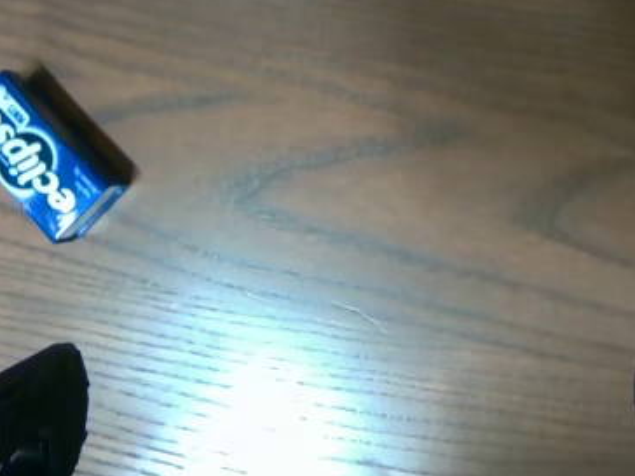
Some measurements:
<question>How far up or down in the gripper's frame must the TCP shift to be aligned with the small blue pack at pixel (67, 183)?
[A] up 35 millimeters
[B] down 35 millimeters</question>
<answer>B</answer>
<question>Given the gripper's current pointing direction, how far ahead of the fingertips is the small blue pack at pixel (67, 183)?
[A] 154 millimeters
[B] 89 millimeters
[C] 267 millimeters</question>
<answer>A</answer>
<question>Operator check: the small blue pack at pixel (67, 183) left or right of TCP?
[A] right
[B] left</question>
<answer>B</answer>
